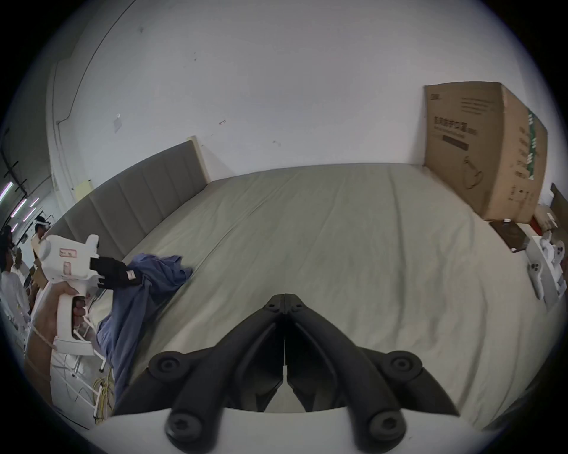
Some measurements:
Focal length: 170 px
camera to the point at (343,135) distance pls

Maybe 81.8 cm.

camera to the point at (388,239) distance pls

Maybe 36.0 cm.

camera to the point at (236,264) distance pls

Maybe 39.8 cm.

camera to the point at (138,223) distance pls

Maybe 63.5 cm.

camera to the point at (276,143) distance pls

Maybe 93.5 cm.

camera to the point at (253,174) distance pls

Maybe 101.2 cm.

